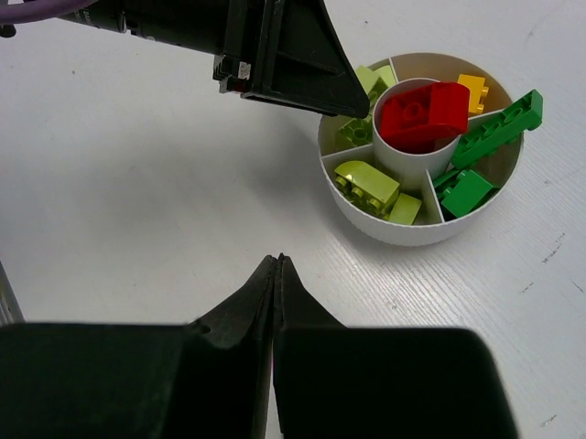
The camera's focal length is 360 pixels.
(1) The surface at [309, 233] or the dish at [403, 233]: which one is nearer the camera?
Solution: That's the dish at [403, 233].
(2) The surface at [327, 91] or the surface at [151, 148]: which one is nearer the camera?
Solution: That's the surface at [327, 91].
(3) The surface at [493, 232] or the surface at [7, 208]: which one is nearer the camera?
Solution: That's the surface at [493, 232].
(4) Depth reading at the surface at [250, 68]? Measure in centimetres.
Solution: It's about 20.3 cm away.
